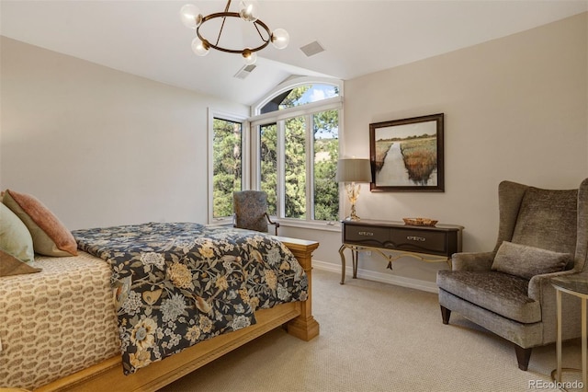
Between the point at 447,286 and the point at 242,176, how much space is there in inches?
146

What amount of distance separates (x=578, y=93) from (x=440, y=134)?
111 centimetres

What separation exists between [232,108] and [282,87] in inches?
35.3

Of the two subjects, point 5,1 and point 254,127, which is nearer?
point 5,1

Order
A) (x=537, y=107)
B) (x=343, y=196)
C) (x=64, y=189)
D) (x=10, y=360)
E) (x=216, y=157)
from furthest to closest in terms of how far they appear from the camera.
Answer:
(x=216, y=157), (x=343, y=196), (x=64, y=189), (x=537, y=107), (x=10, y=360)

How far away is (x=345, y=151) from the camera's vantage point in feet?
13.3

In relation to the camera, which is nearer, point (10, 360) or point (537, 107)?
point (10, 360)

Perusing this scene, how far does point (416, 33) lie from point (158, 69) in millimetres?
3081

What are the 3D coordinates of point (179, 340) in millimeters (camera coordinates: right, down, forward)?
(-574, 722, 1486)

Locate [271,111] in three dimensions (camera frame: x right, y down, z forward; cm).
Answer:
(-38, -142, 499)

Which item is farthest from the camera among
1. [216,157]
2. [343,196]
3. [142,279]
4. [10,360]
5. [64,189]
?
[216,157]

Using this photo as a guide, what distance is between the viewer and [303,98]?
15.1ft

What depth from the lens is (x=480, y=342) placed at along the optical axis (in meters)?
2.20

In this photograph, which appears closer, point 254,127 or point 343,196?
point 343,196

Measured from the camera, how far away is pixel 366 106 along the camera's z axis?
385 centimetres

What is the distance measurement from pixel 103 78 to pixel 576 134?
4.85 m

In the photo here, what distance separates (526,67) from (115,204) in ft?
15.1

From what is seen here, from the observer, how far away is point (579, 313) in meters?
1.97

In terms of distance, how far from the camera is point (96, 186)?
11.3ft

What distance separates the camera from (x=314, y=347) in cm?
216

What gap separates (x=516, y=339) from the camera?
1.87m

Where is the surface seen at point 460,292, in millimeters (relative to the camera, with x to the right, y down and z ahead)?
(1280, 737, 2271)

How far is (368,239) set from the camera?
131 inches
